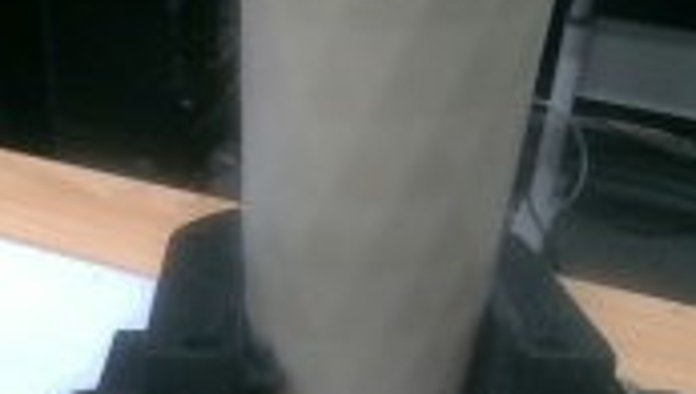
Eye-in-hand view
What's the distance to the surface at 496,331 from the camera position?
~8 cm

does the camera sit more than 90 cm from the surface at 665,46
yes

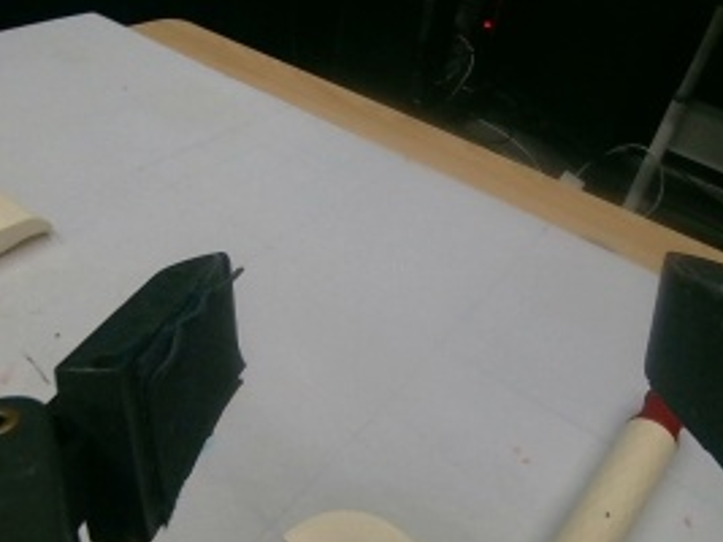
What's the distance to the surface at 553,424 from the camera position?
~27 cm

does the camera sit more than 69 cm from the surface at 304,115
no

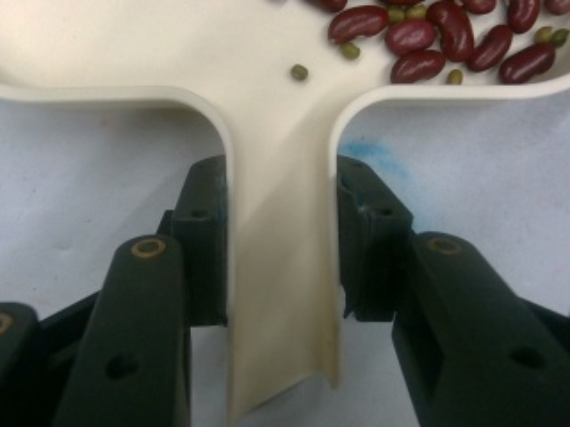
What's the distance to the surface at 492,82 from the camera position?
~11 cm

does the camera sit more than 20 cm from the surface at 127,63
no

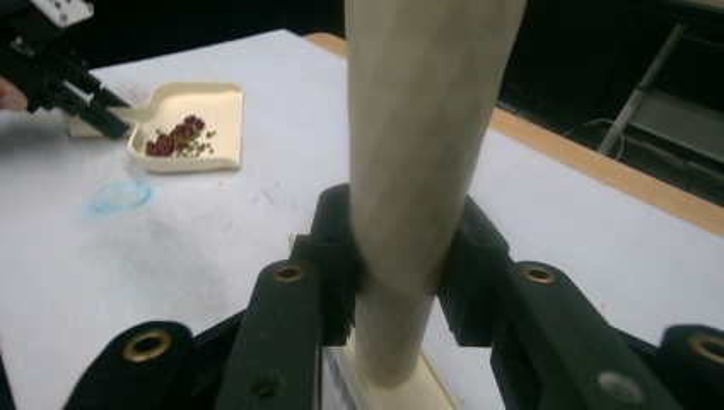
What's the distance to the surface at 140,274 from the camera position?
~28 cm

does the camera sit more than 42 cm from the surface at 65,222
no

